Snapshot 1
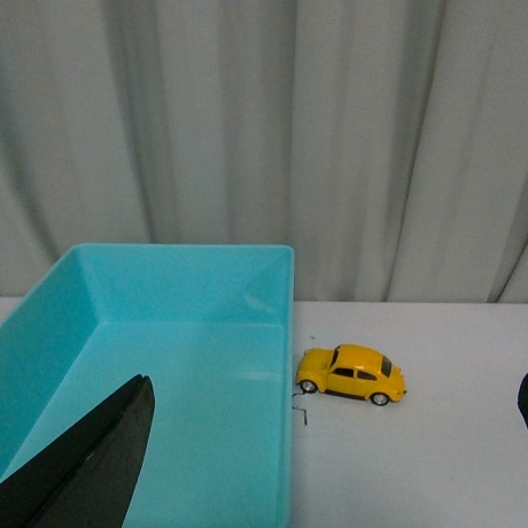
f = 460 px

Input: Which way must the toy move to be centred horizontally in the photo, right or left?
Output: left
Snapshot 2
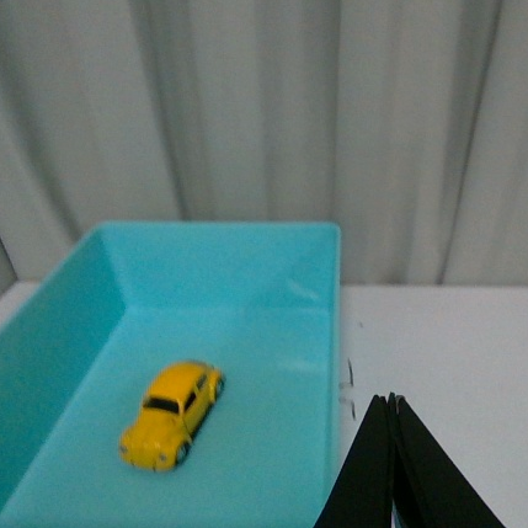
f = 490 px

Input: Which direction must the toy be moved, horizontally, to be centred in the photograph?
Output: right
